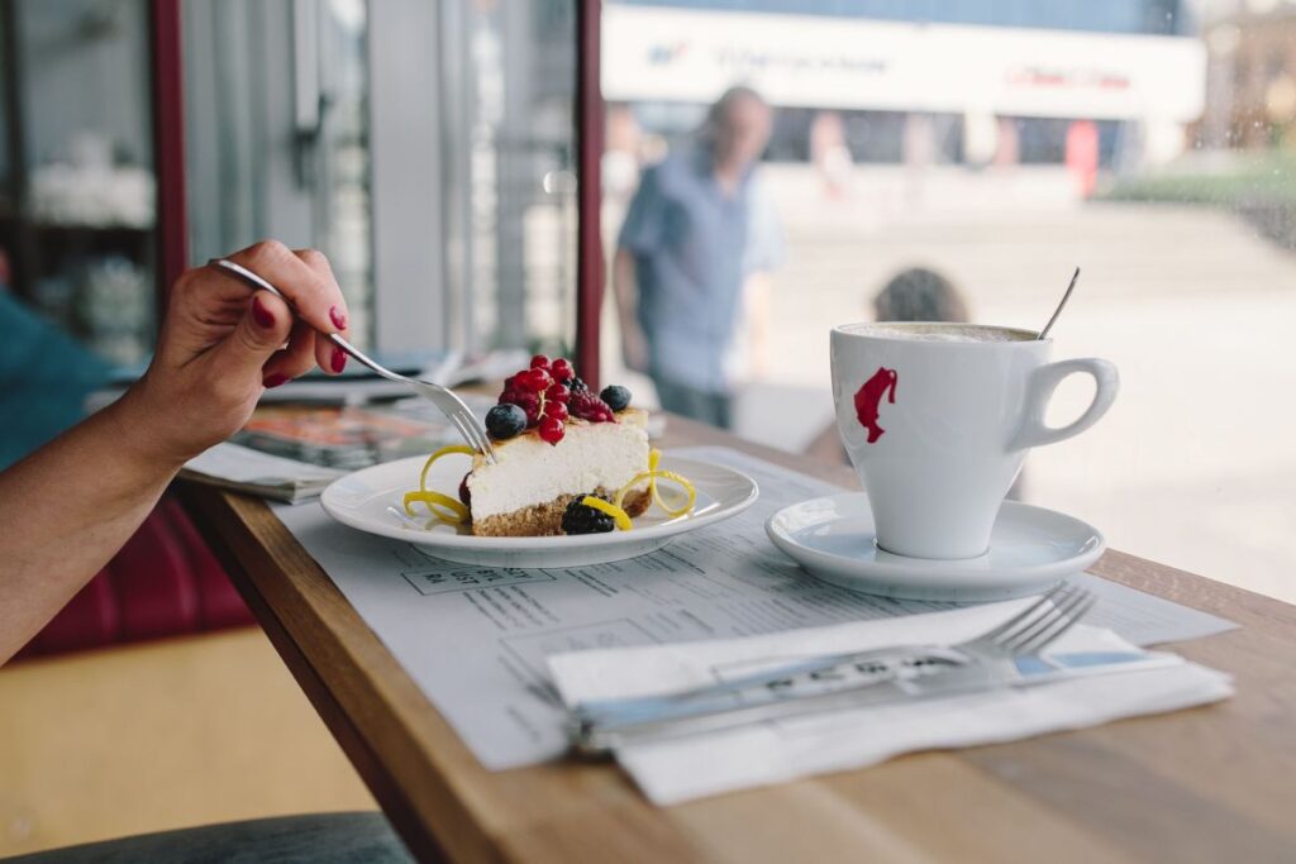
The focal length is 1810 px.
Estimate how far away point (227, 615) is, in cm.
150.2
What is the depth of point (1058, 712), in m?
0.607
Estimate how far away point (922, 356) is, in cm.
73.2
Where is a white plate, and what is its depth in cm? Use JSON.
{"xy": [557, 550], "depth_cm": 76.0}
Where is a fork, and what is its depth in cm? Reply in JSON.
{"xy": [862, 662], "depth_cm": 62.9}
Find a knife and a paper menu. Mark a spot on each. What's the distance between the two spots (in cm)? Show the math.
Knife: at (828, 697), depth: about 60.7 cm
Paper menu: at (611, 609), depth: about 71.8 cm
Gap across the image: about 7.7 cm
Depth gap = 71.8 - 60.7 = 11.1 cm
Total distance = sqrt(gap across the image^2 + depth gap^2) = sqrt(7.7^2 + 11.1^2) = 13.5 cm
